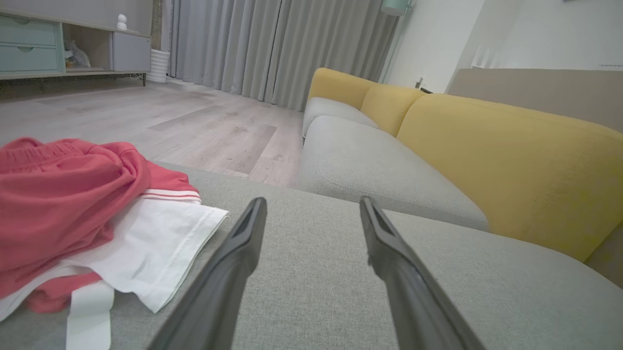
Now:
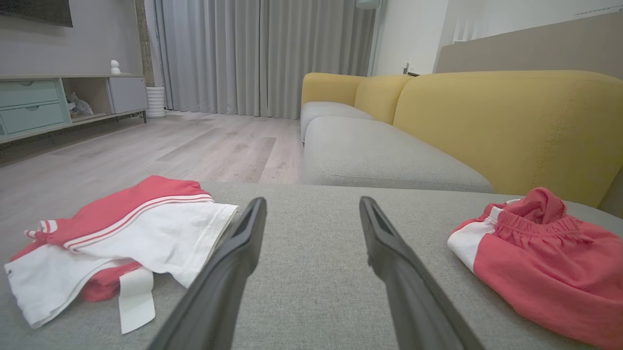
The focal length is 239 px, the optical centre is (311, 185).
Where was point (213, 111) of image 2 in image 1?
[216, 87]
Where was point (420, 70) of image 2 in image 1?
[433, 87]
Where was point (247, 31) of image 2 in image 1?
[266, 12]
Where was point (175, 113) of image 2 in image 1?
[177, 81]
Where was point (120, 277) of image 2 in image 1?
[74, 291]
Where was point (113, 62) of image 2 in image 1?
[120, 16]
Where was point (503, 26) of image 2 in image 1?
[523, 60]
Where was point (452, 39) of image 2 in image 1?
[471, 63]
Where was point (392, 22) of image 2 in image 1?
[413, 33]
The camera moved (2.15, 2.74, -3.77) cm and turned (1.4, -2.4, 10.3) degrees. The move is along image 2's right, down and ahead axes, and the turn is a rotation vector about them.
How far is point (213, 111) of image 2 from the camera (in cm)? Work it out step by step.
Same point in image 1: (216, 87)
Lens distortion: small
Corrected for the turn = (216, 87) rotated by (-1.4, 2.4, -10.3) degrees = (213, 112)
Disparity in y = 112 - 111 = 1 px, too small to triangulate
Estimated depth ≈ 361.0 cm
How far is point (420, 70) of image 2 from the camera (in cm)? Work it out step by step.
Same point in image 1: (433, 87)
Lens distortion: small
Corrected for the turn = (433, 87) rotated by (-1.4, 2.4, -10.3) degrees = (425, 71)
Disparity in x = 425 - 420 = 5 px, too small to triangulate
Estimated depth ≈ 195.2 cm
